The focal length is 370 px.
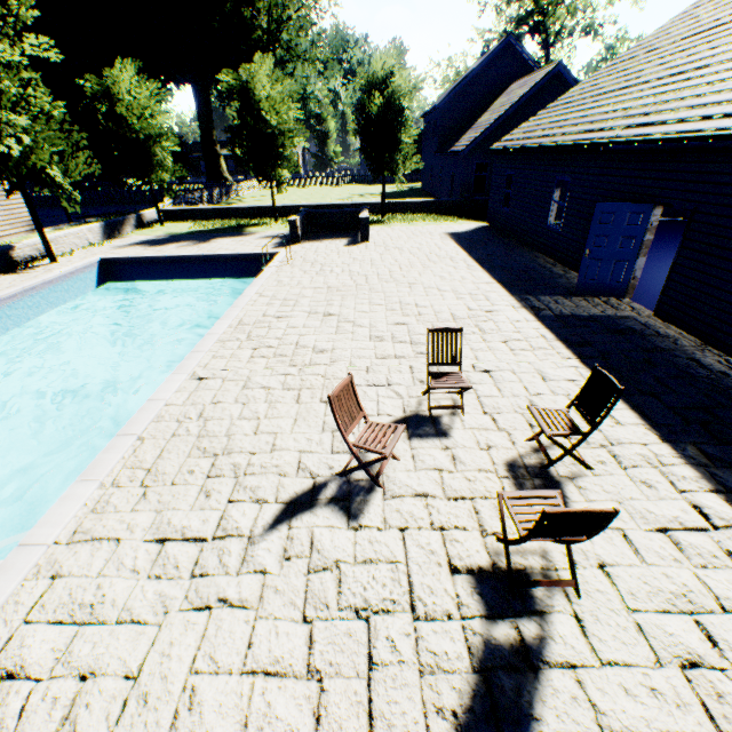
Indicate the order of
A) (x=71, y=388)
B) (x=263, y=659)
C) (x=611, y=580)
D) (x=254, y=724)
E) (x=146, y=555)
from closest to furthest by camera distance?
1. (x=254, y=724)
2. (x=263, y=659)
3. (x=611, y=580)
4. (x=146, y=555)
5. (x=71, y=388)

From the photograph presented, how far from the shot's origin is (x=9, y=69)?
11.9m

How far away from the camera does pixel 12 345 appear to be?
1131 centimetres

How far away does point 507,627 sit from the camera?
2934 mm

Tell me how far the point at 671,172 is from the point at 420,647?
9886mm

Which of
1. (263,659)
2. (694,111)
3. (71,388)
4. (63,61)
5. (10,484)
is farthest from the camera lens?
(63,61)

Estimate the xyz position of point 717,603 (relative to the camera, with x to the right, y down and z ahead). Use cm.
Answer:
(292, 197, 304)

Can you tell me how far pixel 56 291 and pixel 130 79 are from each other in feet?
43.3

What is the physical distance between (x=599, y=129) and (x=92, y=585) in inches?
554

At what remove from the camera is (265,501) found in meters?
4.09

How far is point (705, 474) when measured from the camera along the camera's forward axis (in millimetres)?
4238

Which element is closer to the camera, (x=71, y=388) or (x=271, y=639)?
(x=271, y=639)

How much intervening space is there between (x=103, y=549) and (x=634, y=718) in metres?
4.58

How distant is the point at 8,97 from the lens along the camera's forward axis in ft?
34.8

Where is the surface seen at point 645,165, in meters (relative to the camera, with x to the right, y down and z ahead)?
(6.39, -4.58, 8.36)

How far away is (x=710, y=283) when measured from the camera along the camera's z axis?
6848 millimetres

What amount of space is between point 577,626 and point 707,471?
2.79m

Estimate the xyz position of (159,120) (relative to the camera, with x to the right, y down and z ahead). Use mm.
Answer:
(-11061, -13144, 19609)

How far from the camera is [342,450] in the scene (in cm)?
477

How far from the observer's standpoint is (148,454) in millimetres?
4805

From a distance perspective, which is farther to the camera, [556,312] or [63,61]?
[63,61]

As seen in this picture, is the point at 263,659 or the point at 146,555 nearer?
the point at 263,659

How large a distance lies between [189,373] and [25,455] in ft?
13.8
